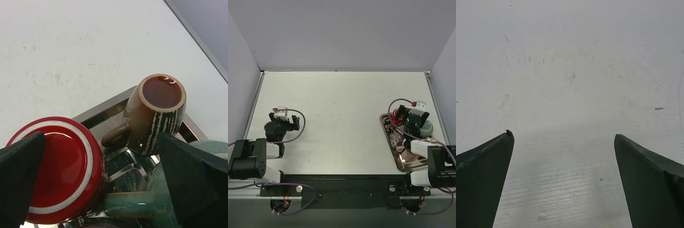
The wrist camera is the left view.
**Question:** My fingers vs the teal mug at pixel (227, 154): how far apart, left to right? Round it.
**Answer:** Right by 10 cm.

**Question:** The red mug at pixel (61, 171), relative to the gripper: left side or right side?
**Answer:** Left.

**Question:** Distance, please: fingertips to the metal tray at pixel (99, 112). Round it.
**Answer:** Approx. 10 cm.

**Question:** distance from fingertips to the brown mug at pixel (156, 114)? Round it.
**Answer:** Approx. 5 cm.

